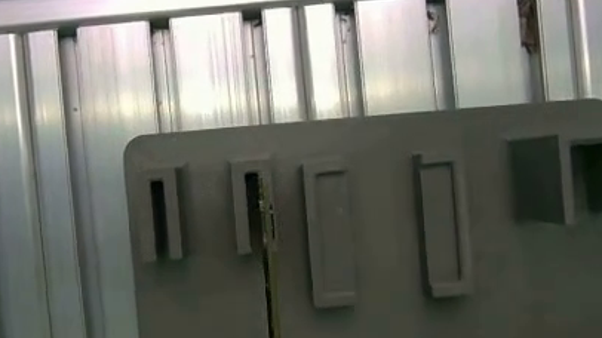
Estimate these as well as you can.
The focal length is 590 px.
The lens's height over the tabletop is ten inches.
